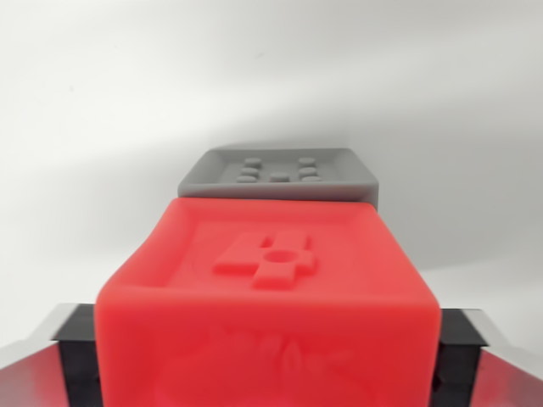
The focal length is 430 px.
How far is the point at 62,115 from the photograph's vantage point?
16.1 centimetres

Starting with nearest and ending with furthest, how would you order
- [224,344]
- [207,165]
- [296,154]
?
[224,344]
[207,165]
[296,154]

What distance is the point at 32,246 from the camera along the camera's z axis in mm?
177

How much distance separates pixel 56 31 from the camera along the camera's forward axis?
153mm

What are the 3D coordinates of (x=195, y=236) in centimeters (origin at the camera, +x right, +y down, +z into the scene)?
(-1.9, 0.7, 9.7)

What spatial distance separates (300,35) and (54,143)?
0.330 feet

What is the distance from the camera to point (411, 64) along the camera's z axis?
15.5 centimetres

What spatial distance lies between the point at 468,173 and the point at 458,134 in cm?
1.6

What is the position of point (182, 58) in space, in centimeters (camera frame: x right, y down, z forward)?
(-3.4, -5.3, 15.5)

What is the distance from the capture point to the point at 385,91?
0.16 metres

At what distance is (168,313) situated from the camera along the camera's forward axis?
2.79 inches

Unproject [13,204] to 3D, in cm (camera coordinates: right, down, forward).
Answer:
(-10.5, 0.0, 17.2)

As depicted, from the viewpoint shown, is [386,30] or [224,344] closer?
[224,344]

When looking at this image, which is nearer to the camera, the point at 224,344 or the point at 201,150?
the point at 224,344

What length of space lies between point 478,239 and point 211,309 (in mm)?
139

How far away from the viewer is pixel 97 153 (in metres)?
0.17

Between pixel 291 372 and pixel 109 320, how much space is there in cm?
3.2

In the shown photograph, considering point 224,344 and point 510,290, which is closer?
point 224,344

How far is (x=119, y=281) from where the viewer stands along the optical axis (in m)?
0.07

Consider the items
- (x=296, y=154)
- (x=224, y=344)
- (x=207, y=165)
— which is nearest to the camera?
(x=224, y=344)

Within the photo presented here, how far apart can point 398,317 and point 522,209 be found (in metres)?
0.13

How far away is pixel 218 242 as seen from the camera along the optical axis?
0.09 meters
